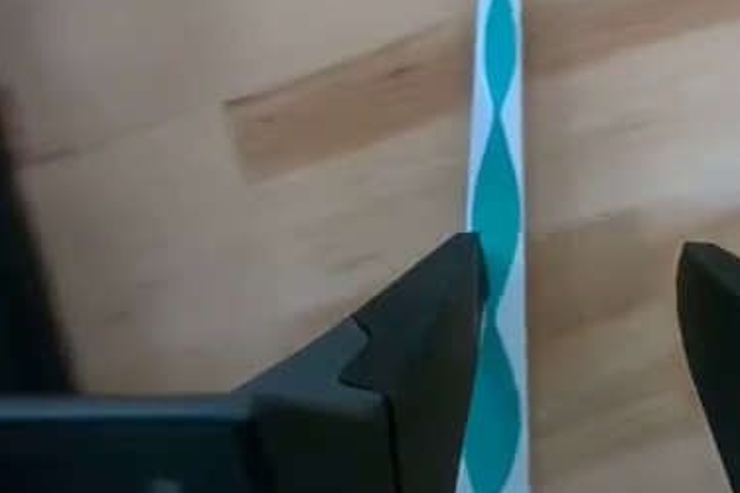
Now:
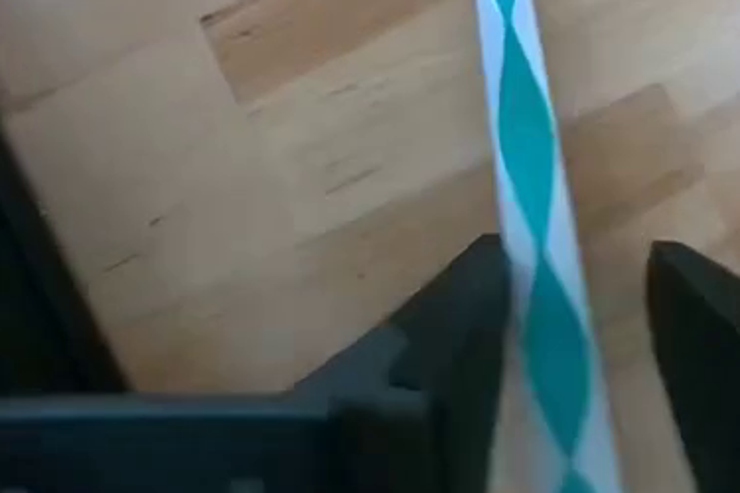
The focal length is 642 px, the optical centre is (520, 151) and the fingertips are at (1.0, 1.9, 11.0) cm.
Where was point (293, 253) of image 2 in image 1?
[274, 327]
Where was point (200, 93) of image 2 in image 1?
[210, 171]
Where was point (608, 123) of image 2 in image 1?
[576, 243]
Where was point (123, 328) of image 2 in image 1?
[103, 377]
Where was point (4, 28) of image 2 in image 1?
[36, 89]
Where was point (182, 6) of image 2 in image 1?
[209, 91]
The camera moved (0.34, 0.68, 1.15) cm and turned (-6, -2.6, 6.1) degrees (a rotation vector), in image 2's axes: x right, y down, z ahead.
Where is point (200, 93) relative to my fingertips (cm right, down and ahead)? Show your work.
Match in image 1: (210, 171)
Lens distortion: small
With the camera's turn undone = (210, 171) rotated by (6, 2.6, -6.1) degrees = (245, 135)
Disparity in x = 245 − 200 = 45 px
Pixels from centre = 245 − 520 = -275 px
Depth = (focal length × move right − pixels from centre × move ahead) / disparity = (642 × 0.34 − (-275) × 1.15) / 45 = (218.28 − (-316.25)) / 45 = 534.53 / 45 = 11.9 cm
Right of the camera = (x − centre x) × depth / focal length = (200 − 520) × 11.9 / 642 = -5.9 cm
Down from the camera = (y − centre y) × depth / focal length = (93 − 151) × 11.9 / 642 = -1.1 cm
Offset = (right, down, depth) − fingertips = (-5.9, -1.1, 11.9) − (1.0, 1.9, 11.0) = (-6.9, -3.0, 0.9) cm
Between the fingers? no
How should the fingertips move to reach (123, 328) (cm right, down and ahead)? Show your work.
Match in image 1: (103, 377)
Lens distortion: small
With the camera's turn undone = (103, 377) rotated by (6, 2.6, -6.1) degrees = (177, 338)
Disparity in x = 177 − 123 = 54 px
Pixels from centre = 177 − 520 = -343 px
Depth = (focal length × move right − pixels from centre × move ahead) / disparity = (642 × 0.34 − (-343) × 1.15) / 54 = (218.28 − (-394.45)) / 54 = 612.73 / 54 = 11.3 cm
Right of the camera = (x − centre x) × depth / focal length = (123 − 520) × 11.3 / 642 = -7.0 cm
Down from the camera = (y − centre y) × depth / focal length = (328 − 151) × 11.3 / 642 = 3.1 cm
Offset = (right, down, depth) − fingertips = (-7.0, 3.1, 11.3) − (1.0, 1.9, 11.0) = (-8.0, 1.2, 0.3) cm
Between the fingers? no
